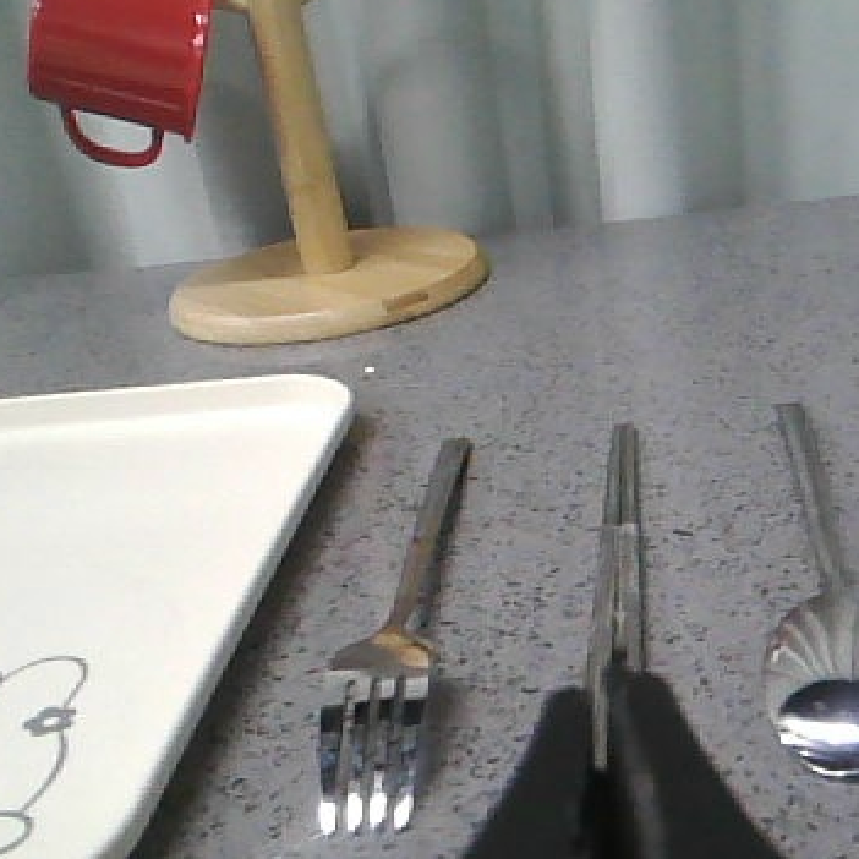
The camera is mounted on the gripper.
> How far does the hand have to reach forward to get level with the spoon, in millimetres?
120 mm
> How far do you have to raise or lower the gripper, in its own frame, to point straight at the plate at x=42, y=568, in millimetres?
down by 87 mm
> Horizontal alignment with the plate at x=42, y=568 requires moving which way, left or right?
left
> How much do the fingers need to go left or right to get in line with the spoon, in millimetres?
right by 51 mm
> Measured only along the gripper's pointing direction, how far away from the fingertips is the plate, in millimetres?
218 mm
